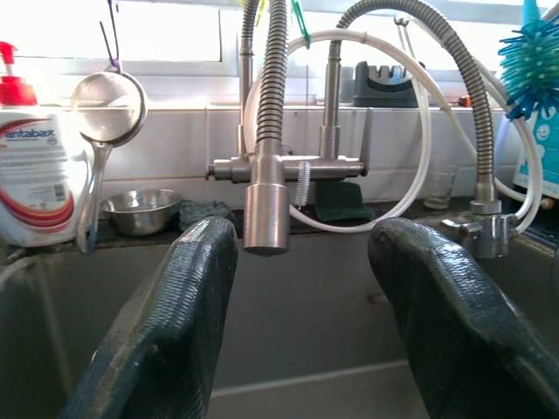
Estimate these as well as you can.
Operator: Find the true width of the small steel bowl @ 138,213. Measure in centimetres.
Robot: 7.4 cm
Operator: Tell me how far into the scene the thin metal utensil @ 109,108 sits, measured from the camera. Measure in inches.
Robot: 14.5 in
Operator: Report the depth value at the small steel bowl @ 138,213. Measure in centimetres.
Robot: 36.6 cm
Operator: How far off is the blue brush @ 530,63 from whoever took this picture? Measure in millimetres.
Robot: 310 mm
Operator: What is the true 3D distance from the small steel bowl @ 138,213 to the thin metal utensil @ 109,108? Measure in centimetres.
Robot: 11.6 cm
